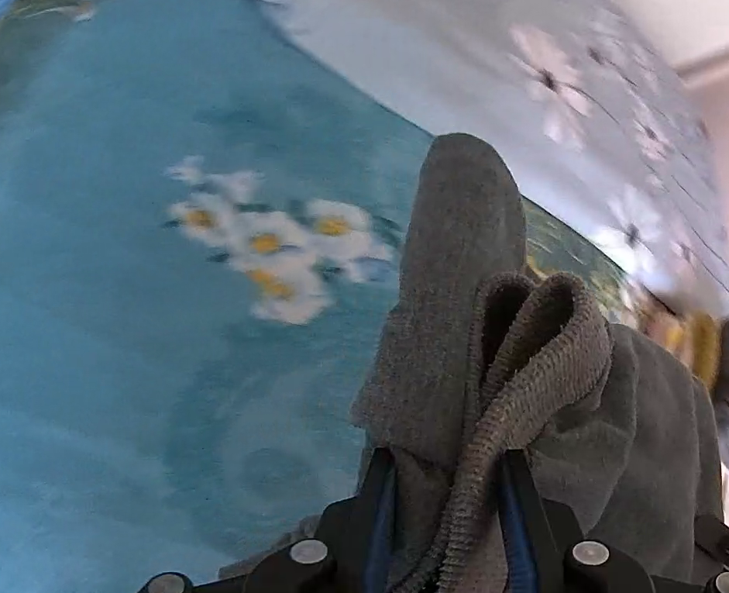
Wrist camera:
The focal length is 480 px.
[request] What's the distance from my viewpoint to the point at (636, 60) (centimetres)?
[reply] It's roughly 101.9 centimetres from the lens.
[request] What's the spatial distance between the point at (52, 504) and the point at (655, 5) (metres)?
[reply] Just about 1.955 metres.
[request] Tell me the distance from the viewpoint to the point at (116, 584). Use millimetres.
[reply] 278 millimetres, roughly.
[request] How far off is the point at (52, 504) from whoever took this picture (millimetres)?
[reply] I'd say 272 millimetres.
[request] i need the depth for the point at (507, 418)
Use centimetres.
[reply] Somewhere near 10.8 centimetres.
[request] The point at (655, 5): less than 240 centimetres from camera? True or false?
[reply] true
